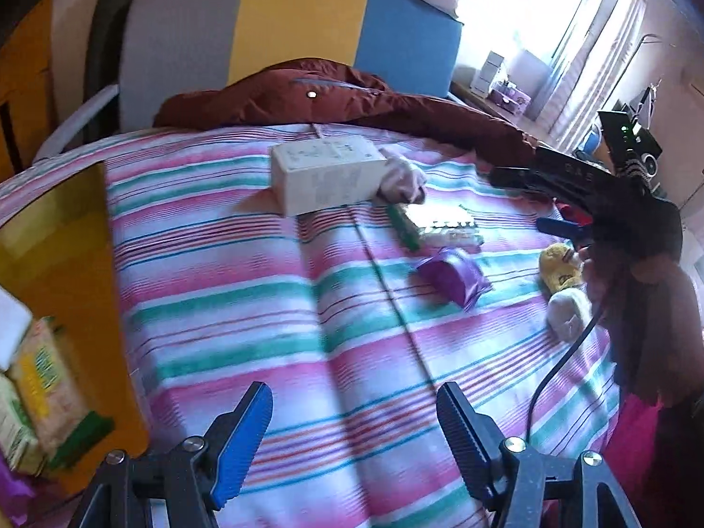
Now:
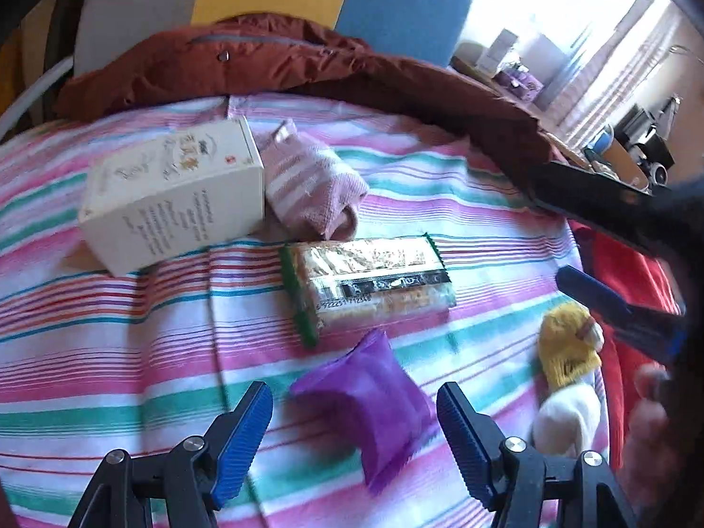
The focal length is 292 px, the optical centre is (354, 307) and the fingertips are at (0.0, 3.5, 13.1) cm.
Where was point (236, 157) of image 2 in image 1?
[371, 154]
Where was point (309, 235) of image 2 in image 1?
[402, 200]
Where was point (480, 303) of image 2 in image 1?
[498, 246]
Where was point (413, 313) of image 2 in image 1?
[462, 244]
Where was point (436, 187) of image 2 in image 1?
[459, 183]
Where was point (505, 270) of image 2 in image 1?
[511, 232]
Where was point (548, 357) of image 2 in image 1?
[547, 275]
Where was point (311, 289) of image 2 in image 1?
[412, 222]
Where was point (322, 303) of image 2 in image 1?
[420, 229]
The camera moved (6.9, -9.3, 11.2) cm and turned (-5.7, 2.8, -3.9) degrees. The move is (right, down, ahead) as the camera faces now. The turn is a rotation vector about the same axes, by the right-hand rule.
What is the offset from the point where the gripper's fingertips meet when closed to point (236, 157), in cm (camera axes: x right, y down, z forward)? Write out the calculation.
Match in image 1: (371, 154)
Lens distortion: too large to triangulate
Depth ≈ 11.7 cm
Right of the camera ≈ -5.6 cm
Down from the camera ≈ -7.1 cm
Offset = (right, down, depth) - fingertips = (-5.6, -7.1, 11.7) - (0.0, 3.5, 13.1) = (-5.6, -10.6, -1.4) cm
Would the fingertips close on that exact spot? no
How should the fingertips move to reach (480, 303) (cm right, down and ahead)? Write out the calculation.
Match in image 1: (498, 246)
Lens distortion: too large to triangulate
Depth ≈ 21.3 cm
Right of the camera ≈ 9.8 cm
Down from the camera ≈ -0.3 cm
Offset = (right, down, depth) - fingertips = (9.8, -0.3, 21.3) - (0.0, 3.5, 13.1) = (9.8, -3.8, 8.2) cm
Would the fingertips close on that exact spot? no
